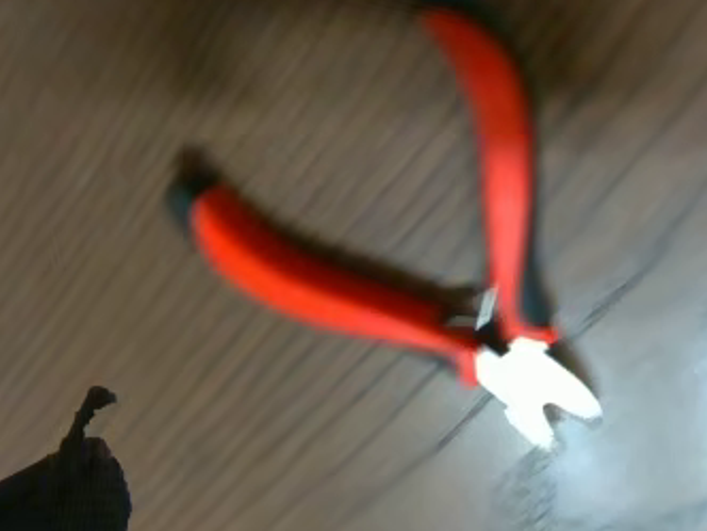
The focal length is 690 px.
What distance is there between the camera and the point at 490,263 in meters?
0.15

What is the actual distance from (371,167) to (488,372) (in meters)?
0.05

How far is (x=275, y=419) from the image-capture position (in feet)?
0.61

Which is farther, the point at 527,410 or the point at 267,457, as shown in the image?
the point at 267,457

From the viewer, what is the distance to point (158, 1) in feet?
0.51

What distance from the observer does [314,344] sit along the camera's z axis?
174 millimetres

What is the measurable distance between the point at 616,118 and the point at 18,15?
0.445 ft

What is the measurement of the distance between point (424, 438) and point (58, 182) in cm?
11.0

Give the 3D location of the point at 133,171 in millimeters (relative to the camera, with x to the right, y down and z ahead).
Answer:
(-51, -22, 171)

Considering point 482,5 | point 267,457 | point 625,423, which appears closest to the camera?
point 482,5

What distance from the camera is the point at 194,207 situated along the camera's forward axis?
16.5 centimetres

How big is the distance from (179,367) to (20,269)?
0.157 ft

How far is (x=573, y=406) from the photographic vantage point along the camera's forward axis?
161 millimetres

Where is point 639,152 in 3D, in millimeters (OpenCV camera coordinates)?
(60, -24, 138)

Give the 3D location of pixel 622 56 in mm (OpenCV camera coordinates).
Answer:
(55, -42, 133)

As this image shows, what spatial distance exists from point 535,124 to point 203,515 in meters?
0.14

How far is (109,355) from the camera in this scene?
191 mm

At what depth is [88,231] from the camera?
180mm

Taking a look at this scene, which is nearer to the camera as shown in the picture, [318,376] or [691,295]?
[691,295]

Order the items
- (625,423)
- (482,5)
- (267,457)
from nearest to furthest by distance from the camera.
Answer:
1. (482,5)
2. (625,423)
3. (267,457)

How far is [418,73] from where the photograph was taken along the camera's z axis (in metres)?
0.14

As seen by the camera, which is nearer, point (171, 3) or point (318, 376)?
point (171, 3)

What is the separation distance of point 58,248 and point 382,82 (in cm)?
9.4
